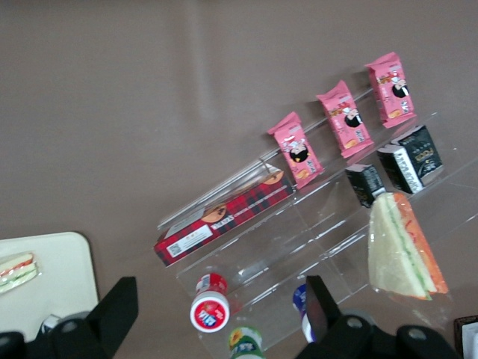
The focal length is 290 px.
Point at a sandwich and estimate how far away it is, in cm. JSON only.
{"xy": [404, 268], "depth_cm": 34.8}
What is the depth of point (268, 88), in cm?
55.0
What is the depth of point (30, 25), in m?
0.516
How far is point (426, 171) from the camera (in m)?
0.458
